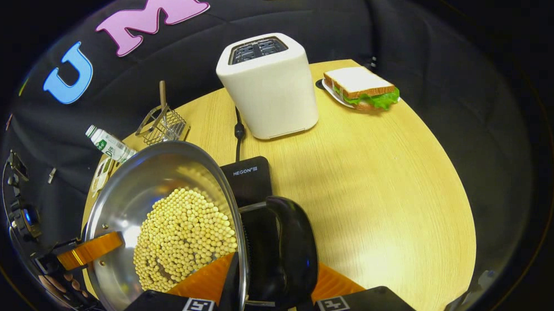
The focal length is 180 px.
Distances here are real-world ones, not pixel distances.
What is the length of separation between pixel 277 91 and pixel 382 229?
9.57 inches

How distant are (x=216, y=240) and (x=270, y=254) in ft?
0.188

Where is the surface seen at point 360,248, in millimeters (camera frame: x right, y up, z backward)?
(105, -123, -174)

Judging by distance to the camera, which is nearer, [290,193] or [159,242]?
[159,242]

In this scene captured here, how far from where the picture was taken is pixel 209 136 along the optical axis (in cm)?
38.6

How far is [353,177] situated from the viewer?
0.775ft

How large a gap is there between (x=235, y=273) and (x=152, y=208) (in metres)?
0.189

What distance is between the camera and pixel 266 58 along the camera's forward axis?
7.39 inches

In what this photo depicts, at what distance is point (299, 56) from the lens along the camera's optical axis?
0.617ft

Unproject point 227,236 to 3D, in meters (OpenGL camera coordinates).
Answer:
(-0.047, -0.088, -0.152)

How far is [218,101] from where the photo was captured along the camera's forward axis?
478mm

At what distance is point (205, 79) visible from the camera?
58.6cm

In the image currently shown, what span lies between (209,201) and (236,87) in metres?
0.166

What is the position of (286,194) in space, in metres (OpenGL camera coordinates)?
(0.014, -0.062, -0.249)

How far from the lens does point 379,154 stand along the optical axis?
0.243 m

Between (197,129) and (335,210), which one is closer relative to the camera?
(335,210)

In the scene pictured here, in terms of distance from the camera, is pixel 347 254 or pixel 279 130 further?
pixel 279 130

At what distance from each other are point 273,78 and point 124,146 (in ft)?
1.653

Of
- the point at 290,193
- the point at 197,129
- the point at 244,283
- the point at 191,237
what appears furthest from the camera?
the point at 197,129

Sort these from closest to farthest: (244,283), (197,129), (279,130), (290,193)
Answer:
(244,283)
(290,193)
(279,130)
(197,129)

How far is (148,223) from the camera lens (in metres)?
0.185

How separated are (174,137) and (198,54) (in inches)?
14.79

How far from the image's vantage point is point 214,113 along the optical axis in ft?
1.444
